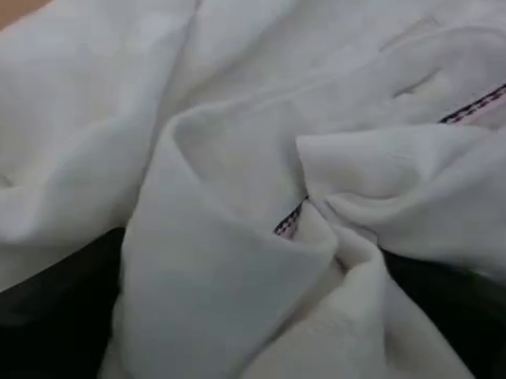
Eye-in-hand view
<question>Fingertips to the cloth located at 220,242, what's the distance?</question>
<answer>The straight-line distance between the gripper tips and the cloth located at 220,242 is 3.3 cm.</answer>
<question>The white garment located at 294,225, left or right of the fingertips, and how much?</question>
<answer>The lateral shift required before the jaws line up with the white garment located at 294,225 is 1.2 cm to the right.</answer>
<question>Depth of the white garment located at 294,225 from the viewer?</question>
<answer>The white garment located at 294,225 sits 9.1 cm from the camera.</answer>
<question>Need the vertical delta between the gripper's pointing axis and the white garment located at 294,225 in tool coordinates.</question>
<answer>The up/down offset of the white garment located at 294,225 from the tool axis, in the tool frame, is 1.5 cm up.</answer>
